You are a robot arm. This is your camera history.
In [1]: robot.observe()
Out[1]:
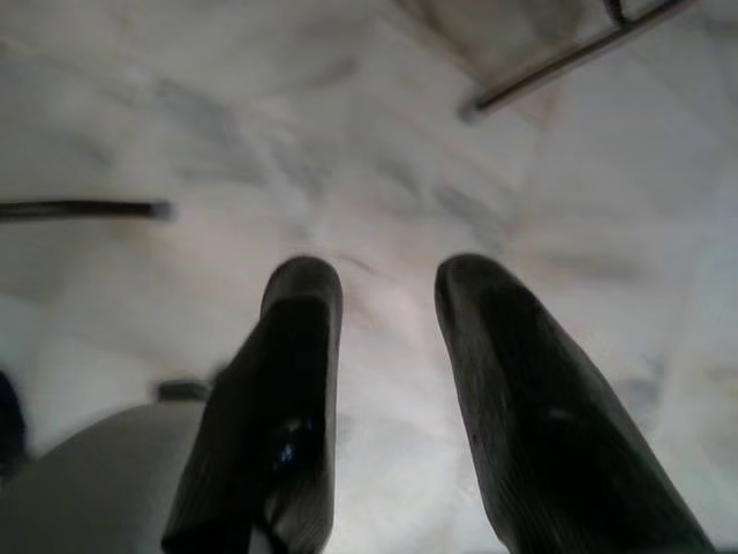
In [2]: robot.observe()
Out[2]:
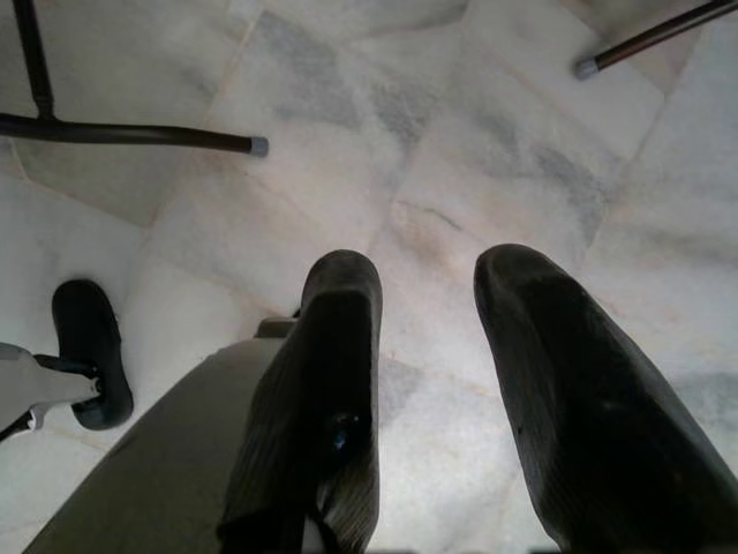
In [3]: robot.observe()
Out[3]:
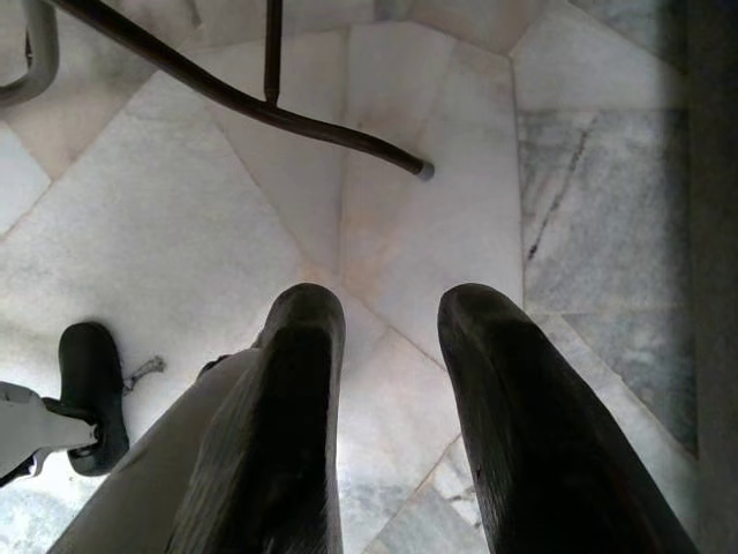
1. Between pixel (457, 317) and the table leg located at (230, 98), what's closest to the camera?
Pixel (457, 317) sits closer.
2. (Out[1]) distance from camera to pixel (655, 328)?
Roughly 763 millimeters from the viewpoint.
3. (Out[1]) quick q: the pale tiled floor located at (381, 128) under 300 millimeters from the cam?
No
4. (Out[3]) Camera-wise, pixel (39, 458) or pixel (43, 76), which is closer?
Pixel (39, 458).
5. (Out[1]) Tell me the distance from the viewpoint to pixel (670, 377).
Close to 760 millimeters.
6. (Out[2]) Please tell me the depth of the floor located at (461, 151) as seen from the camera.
Approximately 638 millimeters.
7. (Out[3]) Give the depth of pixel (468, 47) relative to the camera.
Close to 643 millimeters.
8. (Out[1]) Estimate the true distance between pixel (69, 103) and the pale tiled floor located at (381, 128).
Close to 469 millimeters.
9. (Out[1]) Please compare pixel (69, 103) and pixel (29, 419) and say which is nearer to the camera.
Pixel (29, 419) is the nearer one.
